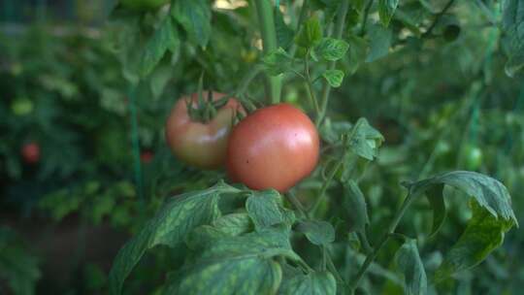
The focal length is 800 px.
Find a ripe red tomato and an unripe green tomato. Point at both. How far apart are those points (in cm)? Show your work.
Ripe red tomato: at (273, 148), depth ≈ 61.8 cm
Unripe green tomato: at (201, 133), depth ≈ 67.2 cm
Difference in the image plane ≈ 6.1 cm
Depth difference = 67.2 - 61.8 = 5.4 cm
Distance = √(difference in the image plane² + depth difference²) = √(6.1² + 5.4²) = 8.1 cm
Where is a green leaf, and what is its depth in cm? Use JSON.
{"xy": [480, 221], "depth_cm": 60.8}
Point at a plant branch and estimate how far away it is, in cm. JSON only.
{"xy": [382, 240], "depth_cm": 61.4}
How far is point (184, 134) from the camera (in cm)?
67.6
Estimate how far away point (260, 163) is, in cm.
62.1
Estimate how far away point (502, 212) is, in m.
0.564
